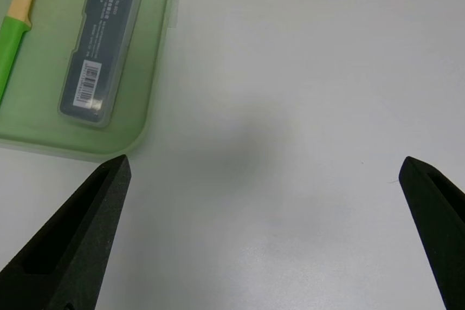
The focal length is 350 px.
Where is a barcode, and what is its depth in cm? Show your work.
Location: (91, 66)
Opposite edges: (82, 106), (92, 61)
Apparent size = sqrt((92 - 82)^2 + (106 - 61)^2) = 46 px
Actual size ≈ 3.4 cm
Distance from the camera = focal length * actual size / apparent size = 350 * 3.4 / 46 = 25.9 cm
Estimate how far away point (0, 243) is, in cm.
26.2
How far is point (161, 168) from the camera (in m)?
0.268
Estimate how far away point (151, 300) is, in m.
0.263
